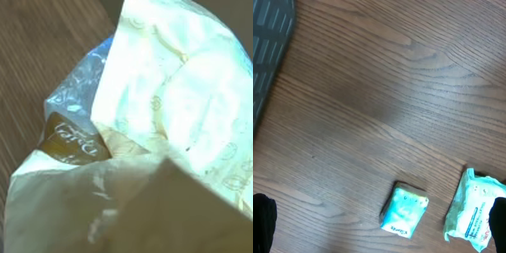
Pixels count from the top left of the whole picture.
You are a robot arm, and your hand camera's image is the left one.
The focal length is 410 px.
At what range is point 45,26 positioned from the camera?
1.080 ft

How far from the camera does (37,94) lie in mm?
295

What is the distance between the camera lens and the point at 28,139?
0.276 meters

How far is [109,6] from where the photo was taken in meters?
0.368

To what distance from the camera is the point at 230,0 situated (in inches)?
11.28

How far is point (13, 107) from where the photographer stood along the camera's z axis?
28.3 cm

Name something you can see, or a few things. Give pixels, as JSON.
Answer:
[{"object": "bag", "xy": [154, 229]}]

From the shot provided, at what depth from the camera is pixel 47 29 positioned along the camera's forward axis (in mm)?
328

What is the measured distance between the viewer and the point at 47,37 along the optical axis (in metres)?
0.324
